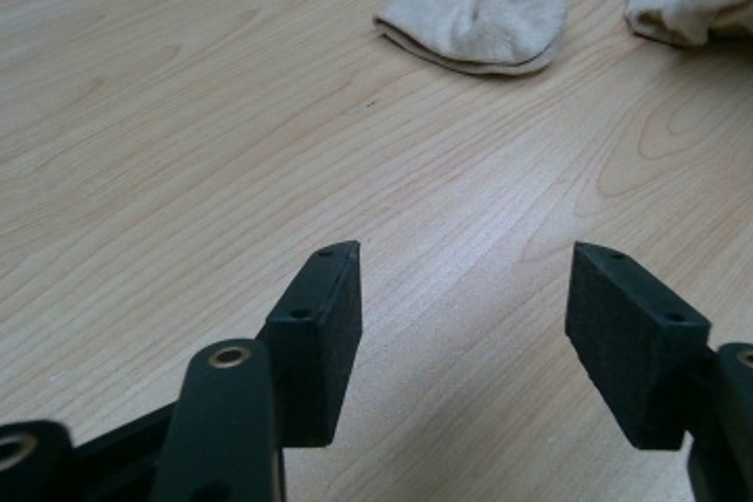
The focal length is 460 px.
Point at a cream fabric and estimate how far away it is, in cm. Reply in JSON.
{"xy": [473, 36], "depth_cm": 21.2}
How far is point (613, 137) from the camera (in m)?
0.198
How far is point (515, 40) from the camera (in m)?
0.209
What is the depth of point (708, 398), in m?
0.067
